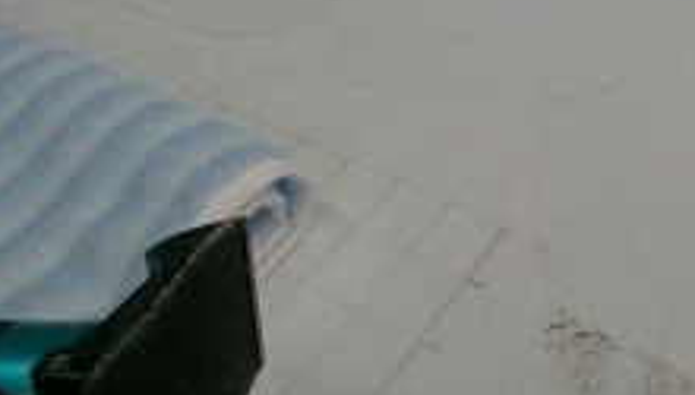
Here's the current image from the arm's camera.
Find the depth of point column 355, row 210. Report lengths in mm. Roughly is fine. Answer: 212 mm
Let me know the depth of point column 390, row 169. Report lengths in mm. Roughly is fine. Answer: 224 mm
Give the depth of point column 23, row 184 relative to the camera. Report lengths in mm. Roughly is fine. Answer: 231 mm
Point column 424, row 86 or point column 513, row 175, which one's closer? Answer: point column 513, row 175
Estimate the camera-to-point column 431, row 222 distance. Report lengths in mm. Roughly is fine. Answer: 205 mm
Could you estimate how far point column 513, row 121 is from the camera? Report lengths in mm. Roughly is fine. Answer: 234 mm
